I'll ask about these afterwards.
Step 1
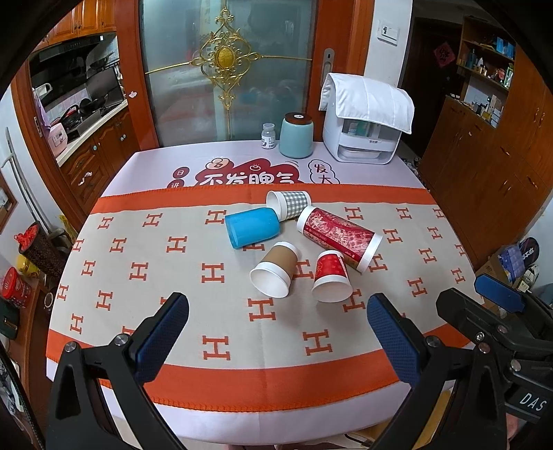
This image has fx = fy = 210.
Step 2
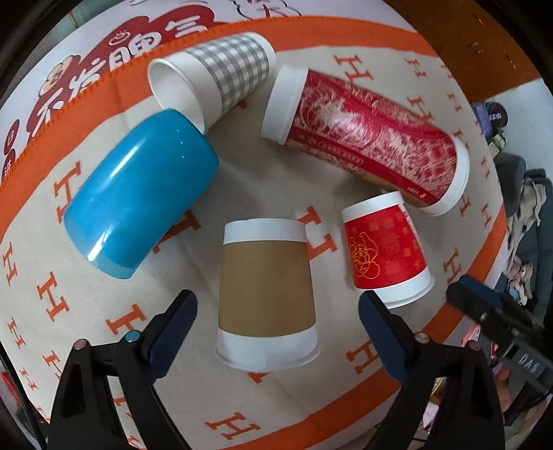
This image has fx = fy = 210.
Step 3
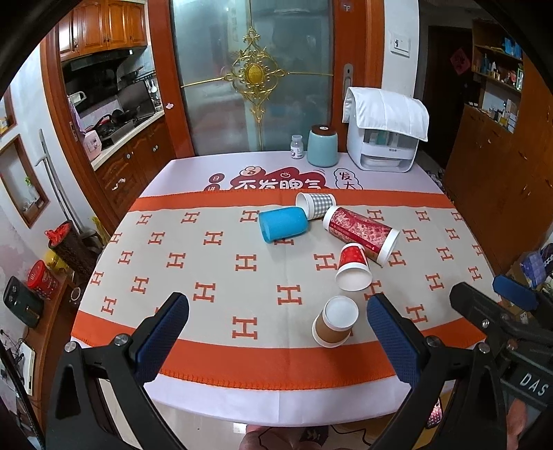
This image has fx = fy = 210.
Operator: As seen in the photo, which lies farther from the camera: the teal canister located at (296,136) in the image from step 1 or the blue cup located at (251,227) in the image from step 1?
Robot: The teal canister.
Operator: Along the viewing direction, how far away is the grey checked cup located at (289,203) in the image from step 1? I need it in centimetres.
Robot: About 46.7 centimetres.
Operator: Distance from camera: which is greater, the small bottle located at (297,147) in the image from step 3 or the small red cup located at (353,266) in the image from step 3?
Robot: The small bottle.
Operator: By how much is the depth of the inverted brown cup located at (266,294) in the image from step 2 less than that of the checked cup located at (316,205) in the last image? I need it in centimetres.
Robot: 40.2 centimetres.
